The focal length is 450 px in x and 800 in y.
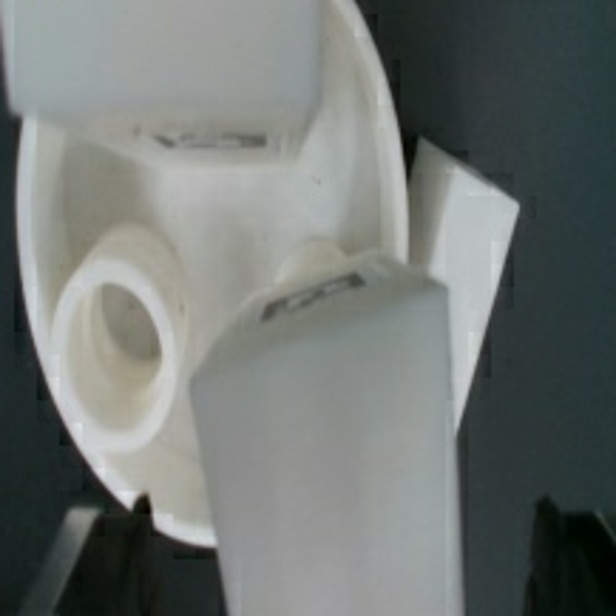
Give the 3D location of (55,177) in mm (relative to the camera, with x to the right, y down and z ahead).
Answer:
(-69, -20, 124)

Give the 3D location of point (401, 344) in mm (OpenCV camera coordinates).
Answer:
(13, 3, 61)

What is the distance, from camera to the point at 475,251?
0.125 metres

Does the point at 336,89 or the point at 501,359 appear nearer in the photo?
the point at 336,89

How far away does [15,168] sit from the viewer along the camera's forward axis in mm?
139

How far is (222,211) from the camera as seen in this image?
0.459 ft

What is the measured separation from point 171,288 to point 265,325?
64 mm

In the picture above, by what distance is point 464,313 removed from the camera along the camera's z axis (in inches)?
5.06

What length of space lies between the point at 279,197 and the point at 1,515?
4.70 inches

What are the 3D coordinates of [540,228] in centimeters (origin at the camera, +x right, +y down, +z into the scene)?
(8.3, -1.6, 15.9)

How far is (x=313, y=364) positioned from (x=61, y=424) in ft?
0.428

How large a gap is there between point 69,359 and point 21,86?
83 mm

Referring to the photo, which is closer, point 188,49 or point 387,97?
point 188,49

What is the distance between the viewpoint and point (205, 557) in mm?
173

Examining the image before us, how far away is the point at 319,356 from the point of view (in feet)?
0.198

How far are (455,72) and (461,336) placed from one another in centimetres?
5.0

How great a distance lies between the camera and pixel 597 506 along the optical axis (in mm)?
185

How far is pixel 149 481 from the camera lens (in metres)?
0.135

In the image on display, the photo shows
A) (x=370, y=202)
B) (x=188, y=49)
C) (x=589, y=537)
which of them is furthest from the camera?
(x=370, y=202)

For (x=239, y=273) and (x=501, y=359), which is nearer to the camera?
(x=239, y=273)

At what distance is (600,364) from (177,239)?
0.159 metres

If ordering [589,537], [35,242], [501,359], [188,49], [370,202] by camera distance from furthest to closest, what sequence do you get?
[501,359], [370,202], [35,242], [589,537], [188,49]

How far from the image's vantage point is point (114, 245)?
12.5cm
